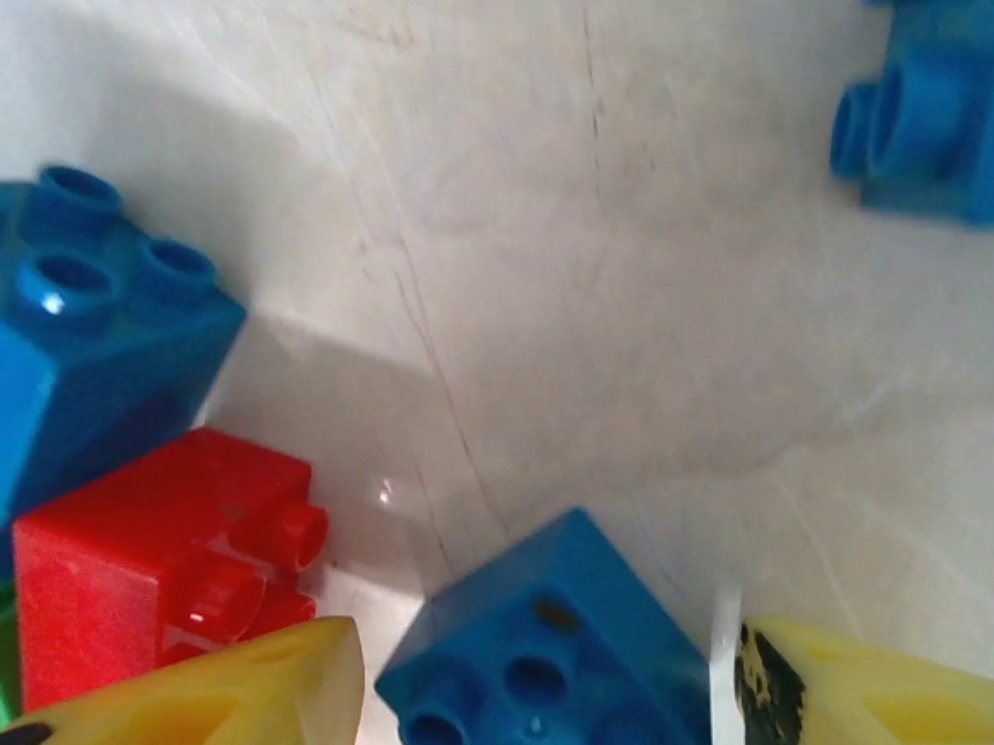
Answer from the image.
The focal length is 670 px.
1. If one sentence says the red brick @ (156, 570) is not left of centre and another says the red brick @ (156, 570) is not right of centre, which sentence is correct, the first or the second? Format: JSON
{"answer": "the second"}
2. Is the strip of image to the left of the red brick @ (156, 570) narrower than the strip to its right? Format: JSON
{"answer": "yes"}
